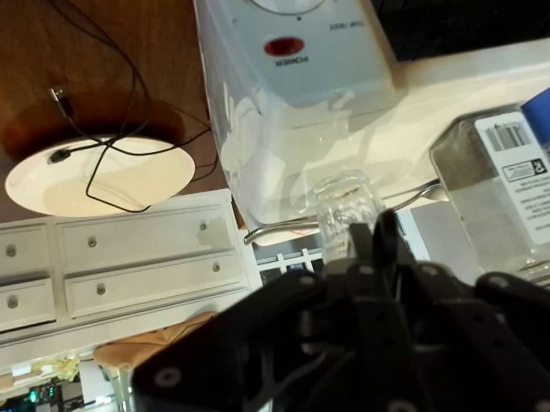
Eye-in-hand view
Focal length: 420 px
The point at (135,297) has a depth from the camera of 1.523 meters.
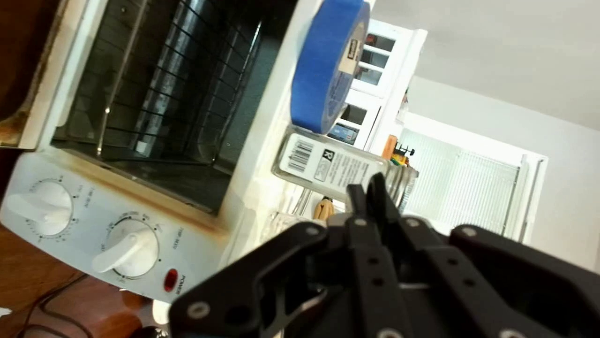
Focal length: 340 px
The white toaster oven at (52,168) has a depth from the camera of 0.260 meters.
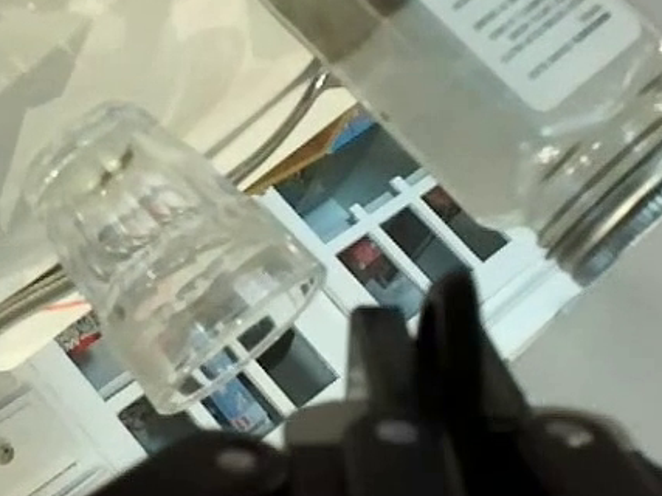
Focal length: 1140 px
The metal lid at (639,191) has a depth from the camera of 0.228 meters.
